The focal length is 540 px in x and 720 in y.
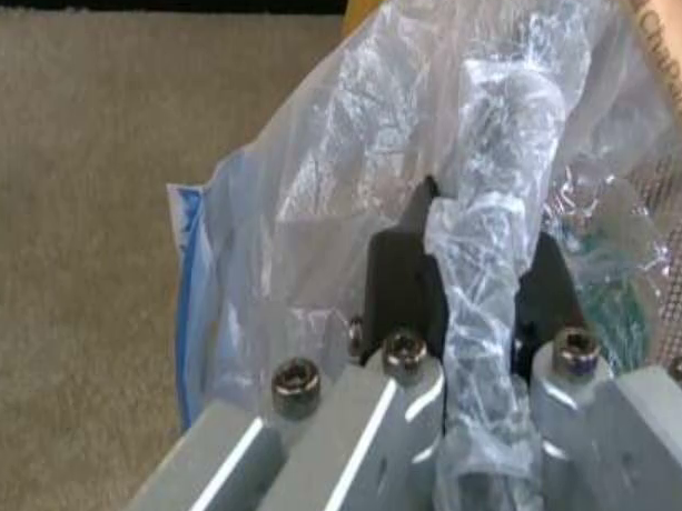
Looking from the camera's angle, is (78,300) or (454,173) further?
(78,300)

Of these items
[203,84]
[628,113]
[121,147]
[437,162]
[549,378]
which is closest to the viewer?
[549,378]

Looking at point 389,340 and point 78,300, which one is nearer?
point 389,340

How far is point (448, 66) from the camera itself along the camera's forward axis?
120 millimetres

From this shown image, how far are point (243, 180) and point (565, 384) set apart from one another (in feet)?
0.295

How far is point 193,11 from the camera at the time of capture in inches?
36.05

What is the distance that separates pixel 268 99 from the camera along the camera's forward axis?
829mm

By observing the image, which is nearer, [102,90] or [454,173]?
[454,173]

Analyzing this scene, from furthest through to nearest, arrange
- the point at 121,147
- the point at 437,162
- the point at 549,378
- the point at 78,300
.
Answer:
1. the point at 121,147
2. the point at 78,300
3. the point at 437,162
4. the point at 549,378

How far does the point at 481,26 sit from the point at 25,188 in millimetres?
638

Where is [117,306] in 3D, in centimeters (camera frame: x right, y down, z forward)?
(-22.1, 3.7, 57.4)

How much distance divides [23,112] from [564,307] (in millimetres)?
745

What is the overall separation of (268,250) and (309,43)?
86.1 cm

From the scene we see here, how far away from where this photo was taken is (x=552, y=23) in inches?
4.51

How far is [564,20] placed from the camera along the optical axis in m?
0.116

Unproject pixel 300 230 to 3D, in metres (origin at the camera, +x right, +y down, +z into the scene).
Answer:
(-0.009, -0.005, 0.133)

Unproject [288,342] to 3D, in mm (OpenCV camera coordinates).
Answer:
(-12, 15, 132)

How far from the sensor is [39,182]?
642 millimetres

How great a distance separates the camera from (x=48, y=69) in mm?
753

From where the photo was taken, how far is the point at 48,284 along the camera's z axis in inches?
22.47

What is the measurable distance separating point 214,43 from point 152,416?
51.5cm

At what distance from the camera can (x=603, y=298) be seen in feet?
0.525

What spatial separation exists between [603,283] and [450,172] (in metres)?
0.078
